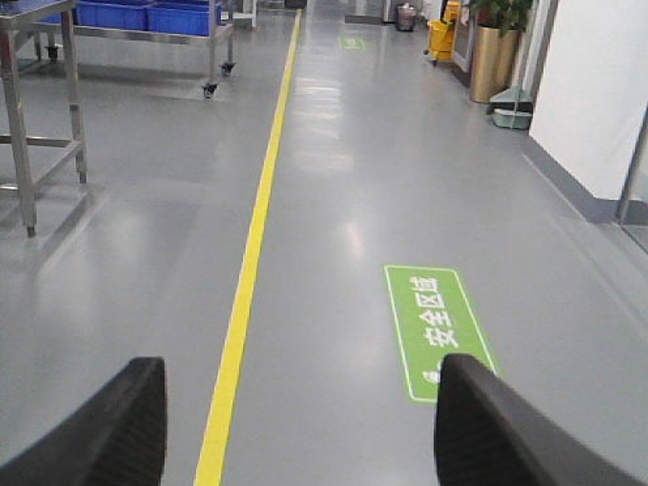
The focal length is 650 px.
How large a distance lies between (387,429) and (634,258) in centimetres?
161.9

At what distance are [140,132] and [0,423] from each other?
2407 mm

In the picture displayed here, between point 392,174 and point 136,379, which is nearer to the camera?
point 136,379

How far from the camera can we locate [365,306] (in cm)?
216.7

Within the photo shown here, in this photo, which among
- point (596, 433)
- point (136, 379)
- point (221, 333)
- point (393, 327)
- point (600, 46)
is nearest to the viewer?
point (136, 379)

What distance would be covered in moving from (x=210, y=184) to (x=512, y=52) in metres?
2.897

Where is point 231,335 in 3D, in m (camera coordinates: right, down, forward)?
(-0.278, 0.279, 1.938)

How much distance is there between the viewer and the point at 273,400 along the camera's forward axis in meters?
1.689

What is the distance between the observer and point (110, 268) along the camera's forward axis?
224.4 cm

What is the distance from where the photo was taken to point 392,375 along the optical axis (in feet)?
6.031

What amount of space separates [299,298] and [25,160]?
1.108 metres

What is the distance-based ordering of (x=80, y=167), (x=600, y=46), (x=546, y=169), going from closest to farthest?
(x=80, y=167) < (x=600, y=46) < (x=546, y=169)

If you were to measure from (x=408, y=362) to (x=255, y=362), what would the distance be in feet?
1.469

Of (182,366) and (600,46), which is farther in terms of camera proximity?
(600,46)

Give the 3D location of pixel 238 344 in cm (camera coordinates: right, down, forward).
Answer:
(-25.3, 30.1, 190.0)

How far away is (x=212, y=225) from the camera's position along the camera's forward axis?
263.8 centimetres

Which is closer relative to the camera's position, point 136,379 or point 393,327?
point 136,379

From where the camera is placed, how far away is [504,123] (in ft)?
14.512

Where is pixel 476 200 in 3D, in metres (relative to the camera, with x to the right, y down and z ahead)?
(0.738, -0.206, 3.167)

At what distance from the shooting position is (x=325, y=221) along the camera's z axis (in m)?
2.765

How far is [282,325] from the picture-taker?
2008 mm

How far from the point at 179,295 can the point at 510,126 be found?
119.44 inches

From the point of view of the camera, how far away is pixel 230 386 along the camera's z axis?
1726mm
